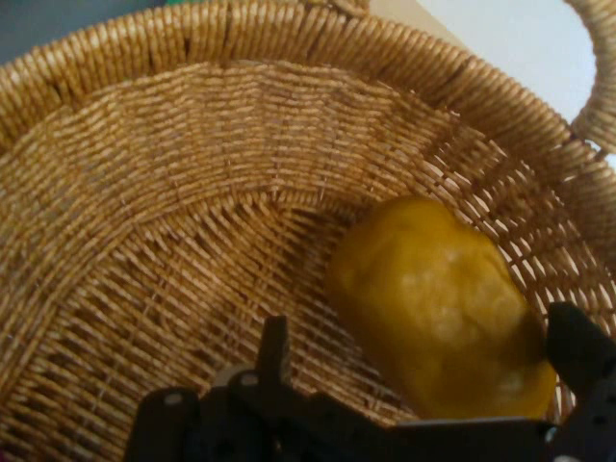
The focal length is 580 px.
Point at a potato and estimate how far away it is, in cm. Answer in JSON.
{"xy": [437, 308], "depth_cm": 18.3}
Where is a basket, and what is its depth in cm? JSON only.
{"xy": [163, 192], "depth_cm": 22.1}
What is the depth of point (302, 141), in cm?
22.9
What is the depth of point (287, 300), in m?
0.23
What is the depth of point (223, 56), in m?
0.19
